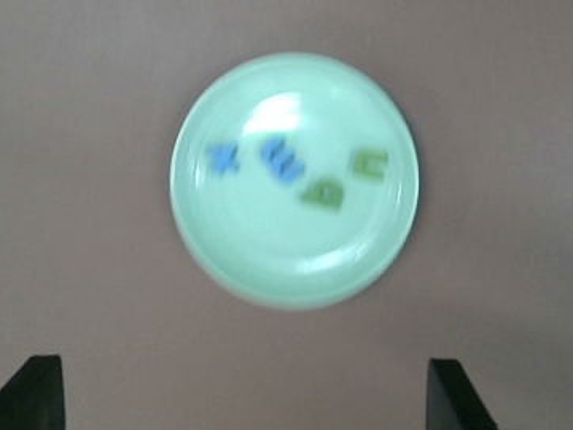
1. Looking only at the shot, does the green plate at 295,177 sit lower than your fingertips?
No.
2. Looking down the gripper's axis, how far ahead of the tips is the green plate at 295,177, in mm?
351 mm from the fingertips.
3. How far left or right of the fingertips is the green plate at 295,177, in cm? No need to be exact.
About 2 cm right.
